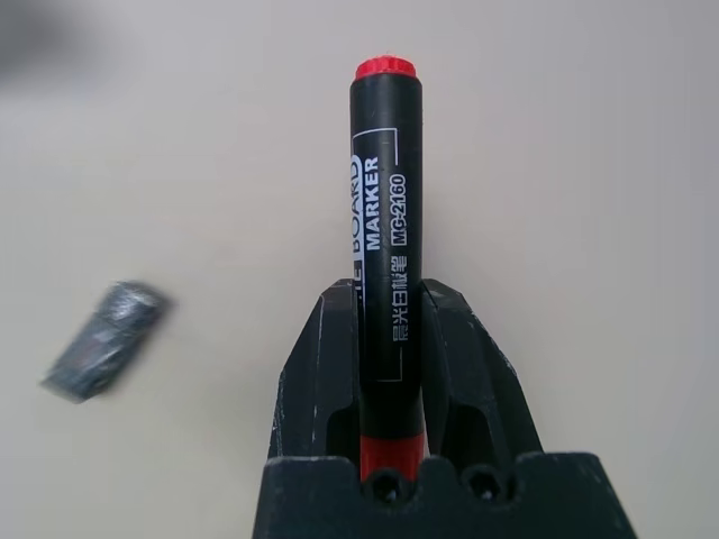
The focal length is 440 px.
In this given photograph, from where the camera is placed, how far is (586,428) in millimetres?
217

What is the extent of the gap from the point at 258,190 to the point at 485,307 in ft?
0.39

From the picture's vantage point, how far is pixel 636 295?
9.34 inches

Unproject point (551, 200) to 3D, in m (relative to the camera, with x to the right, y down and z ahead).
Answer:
(0.104, -0.036, 0.231)

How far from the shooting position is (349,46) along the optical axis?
0.699 feet

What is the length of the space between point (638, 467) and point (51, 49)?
13.06 inches

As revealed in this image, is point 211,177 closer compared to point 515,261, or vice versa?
point 211,177

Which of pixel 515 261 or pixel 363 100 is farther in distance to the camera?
pixel 515 261

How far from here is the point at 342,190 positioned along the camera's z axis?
0.662 ft

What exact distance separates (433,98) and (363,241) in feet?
0.45

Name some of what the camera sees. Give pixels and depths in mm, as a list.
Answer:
- red marker [381,226]: 112 mm

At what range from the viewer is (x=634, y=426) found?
0.738 ft

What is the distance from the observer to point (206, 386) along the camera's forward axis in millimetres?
176

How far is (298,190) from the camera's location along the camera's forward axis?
0.20m

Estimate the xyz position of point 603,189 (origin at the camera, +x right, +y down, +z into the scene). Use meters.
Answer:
(0.138, -0.044, 0.242)

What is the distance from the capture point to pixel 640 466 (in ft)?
0.73

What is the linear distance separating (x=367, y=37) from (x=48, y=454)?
0.22 meters
